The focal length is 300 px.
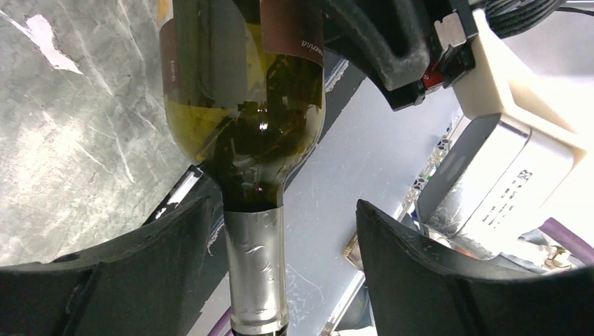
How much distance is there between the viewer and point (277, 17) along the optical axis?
11.0 cm

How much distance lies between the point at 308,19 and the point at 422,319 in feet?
0.362

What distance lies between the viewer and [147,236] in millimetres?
93

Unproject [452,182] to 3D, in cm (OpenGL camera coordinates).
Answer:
(4.8, -0.4, -9.2)

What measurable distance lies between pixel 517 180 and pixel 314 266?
1.393ft

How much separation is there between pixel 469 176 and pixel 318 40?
0.261ft

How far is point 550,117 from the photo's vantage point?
8.3 centimetres

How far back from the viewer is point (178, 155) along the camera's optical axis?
0.245m

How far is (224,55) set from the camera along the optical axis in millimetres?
108

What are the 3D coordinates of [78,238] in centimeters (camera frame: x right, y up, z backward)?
(-15.4, -4.9, -21.2)

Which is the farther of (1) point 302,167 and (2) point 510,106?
(1) point 302,167

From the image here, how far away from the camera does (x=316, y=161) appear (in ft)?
1.245

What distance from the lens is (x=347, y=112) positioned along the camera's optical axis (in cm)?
39.0

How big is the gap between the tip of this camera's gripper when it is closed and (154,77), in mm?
137

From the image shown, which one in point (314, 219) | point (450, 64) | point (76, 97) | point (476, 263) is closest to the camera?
point (476, 263)

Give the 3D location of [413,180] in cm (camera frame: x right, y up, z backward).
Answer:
(27.0, -2.4, -69.3)

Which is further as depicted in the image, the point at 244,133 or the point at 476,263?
the point at 244,133

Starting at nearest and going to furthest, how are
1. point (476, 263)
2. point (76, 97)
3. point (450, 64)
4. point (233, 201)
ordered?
point (476, 263) → point (450, 64) → point (233, 201) → point (76, 97)

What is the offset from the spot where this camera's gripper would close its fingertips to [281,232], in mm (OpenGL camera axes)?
(-1, -12, 8)

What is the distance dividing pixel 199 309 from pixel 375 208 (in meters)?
0.276

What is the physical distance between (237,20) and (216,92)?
0.026 m

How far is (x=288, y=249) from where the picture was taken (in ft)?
1.349

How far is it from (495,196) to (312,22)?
0.303 ft

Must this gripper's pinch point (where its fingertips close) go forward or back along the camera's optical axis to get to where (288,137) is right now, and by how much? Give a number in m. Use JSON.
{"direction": "back", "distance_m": 0.030}

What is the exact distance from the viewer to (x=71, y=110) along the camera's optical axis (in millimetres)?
181

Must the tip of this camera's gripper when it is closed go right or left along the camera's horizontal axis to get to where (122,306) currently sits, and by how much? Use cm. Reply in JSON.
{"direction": "left", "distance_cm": 3.7}
